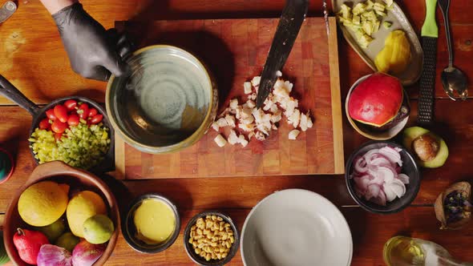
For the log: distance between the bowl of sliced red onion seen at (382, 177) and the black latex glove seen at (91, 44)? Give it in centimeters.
Measured point to point, the bowl of sliced red onion seen at (382, 177) and the black latex glove seen at (91, 44) are 54.2 centimeters apart.

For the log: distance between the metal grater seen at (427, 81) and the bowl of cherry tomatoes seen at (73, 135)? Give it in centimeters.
Measured point to point, the metal grater seen at (427, 81) and the bowl of cherry tomatoes seen at (73, 135) are 62.8 centimeters apart.

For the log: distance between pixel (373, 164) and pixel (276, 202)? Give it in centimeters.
Measured point to point, pixel (373, 164) and pixel (276, 202) are 17.7 centimeters apart.

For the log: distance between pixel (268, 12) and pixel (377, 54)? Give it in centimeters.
Measured point to point, pixel (268, 12) and pixel (377, 54) are 21.1 centimeters apart.

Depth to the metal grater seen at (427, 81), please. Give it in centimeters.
The camera's distance to the metal grater seen at (427, 81) comes out to 89.3 centimeters.

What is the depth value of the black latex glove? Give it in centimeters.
The range from the camera to the black latex glove is 85.7 centimeters.

